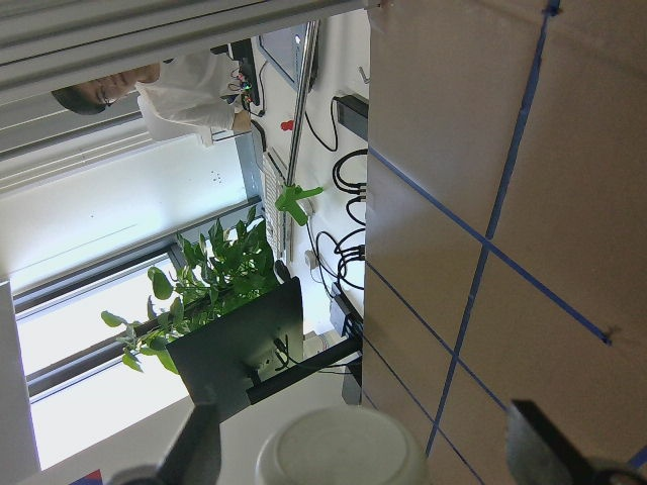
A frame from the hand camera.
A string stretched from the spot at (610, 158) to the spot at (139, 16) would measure 16 inches.
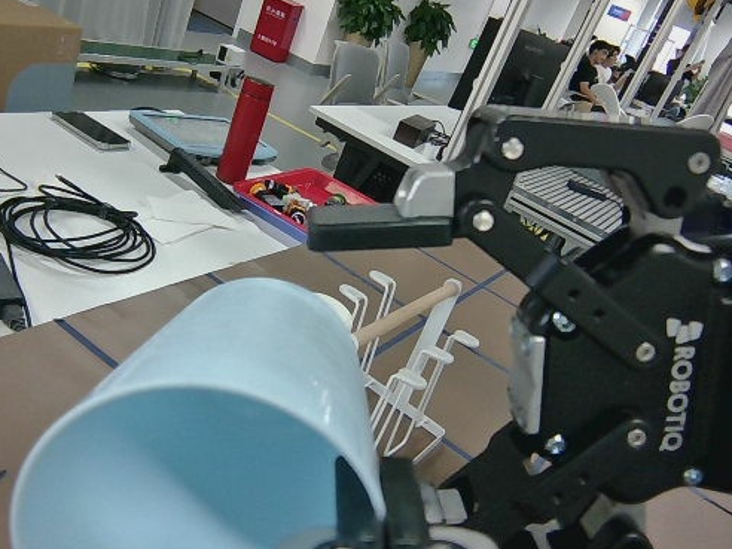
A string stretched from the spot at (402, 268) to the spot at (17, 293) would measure 24 inches.
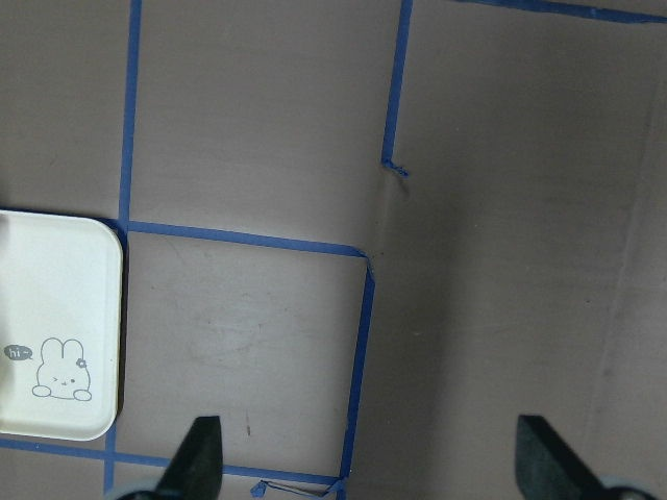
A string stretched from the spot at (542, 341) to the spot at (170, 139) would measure 16 inches.
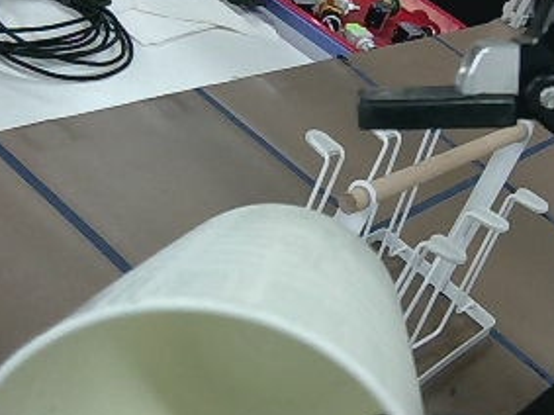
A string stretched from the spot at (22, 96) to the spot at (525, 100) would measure 32 inches.
